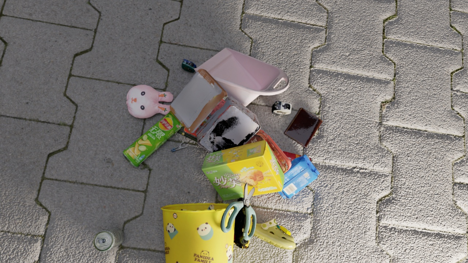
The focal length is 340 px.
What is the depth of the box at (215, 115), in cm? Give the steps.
Edge pixels: (182, 89), (244, 144)
Physical size ≈ 26.2 cm
Size in the image = √((244 - 182)² + (144 - 89)²) = 83 px
Distance from the camera = focal length × physical size / size in the image = 340 × 26.2 / 83 = 107.3 cm
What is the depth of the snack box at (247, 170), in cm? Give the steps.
Edge pixels: (209, 180), (279, 164)
Physical size ≈ 22.0 cm
Size in the image = √((279 - 209)² + (180 - 164)²) = 72 px
Distance from the camera = focal length × physical size / size in the image = 340 × 22.0 / 72 = 103.9 cm
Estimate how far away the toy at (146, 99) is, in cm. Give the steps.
Edge pixels: (126, 99), (173, 99)
Physical size ≈ 16.2 cm
Size in the image = 173 - 126 = 47 px
Distance from the camera = focal length × physical size / size in the image = 340 × 16.2 / 47 = 117.2 cm
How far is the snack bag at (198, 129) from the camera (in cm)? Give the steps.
Edge pixels: (178, 132), (226, 98)
Physical size ≈ 20.9 cm
Size in the image = √((226 - 178)² + (132 - 98)²) = 59 px
Distance from the camera = focal length × physical size / size in the image = 340 × 20.9 / 59 = 120.4 cm
